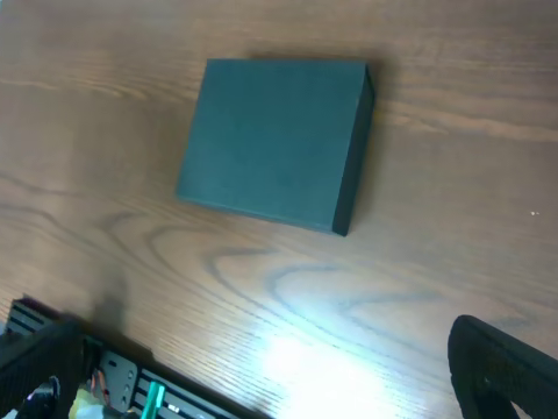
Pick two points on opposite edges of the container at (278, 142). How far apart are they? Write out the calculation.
Actual span ≈ 18.3 cm
Opposite edges: (261, 217), (295, 59)
Span in pixels = √((295 - 261)² + (217 - 59)²) = 162 px
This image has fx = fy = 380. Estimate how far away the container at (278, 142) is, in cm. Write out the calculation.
Depth = focal length · actual span / span in pixels = 380 · 18.3 / 162 = 42.9 cm
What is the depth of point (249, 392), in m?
0.476
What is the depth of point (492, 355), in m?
0.076
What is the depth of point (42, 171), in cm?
69.8
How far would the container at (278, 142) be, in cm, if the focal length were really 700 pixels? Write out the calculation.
Depth = focal length · actual span / span in pixels = 700 · 18.3 / 162 = 79.1 cm
